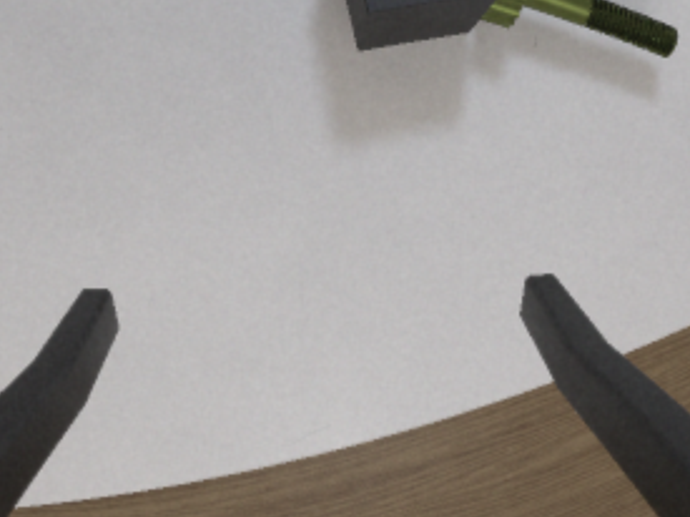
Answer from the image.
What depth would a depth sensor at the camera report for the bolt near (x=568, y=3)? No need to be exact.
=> About 23 cm
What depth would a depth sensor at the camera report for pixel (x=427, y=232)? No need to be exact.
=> About 26 cm
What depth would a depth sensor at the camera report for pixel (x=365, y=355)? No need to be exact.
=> About 26 cm
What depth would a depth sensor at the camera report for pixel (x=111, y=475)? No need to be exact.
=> About 26 cm
